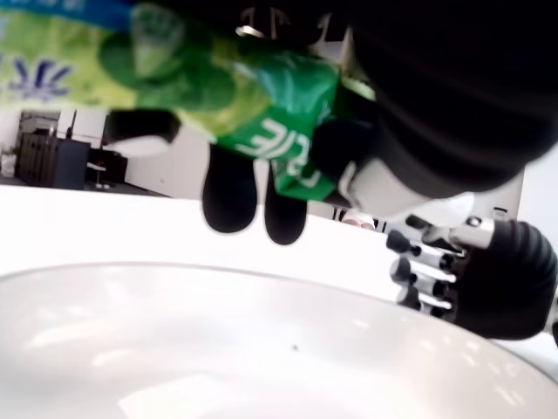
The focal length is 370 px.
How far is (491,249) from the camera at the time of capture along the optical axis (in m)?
0.175

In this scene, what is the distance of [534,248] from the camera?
0.528 feet

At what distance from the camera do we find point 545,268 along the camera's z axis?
159mm
